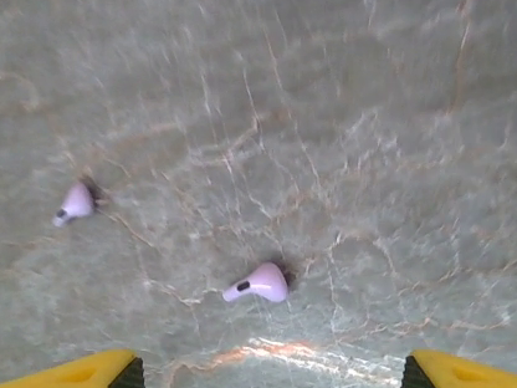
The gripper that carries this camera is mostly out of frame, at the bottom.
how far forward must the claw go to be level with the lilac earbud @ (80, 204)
Roughly 5.7 in.
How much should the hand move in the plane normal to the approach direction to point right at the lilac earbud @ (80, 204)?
Left 3.8 in and down 1.6 in.
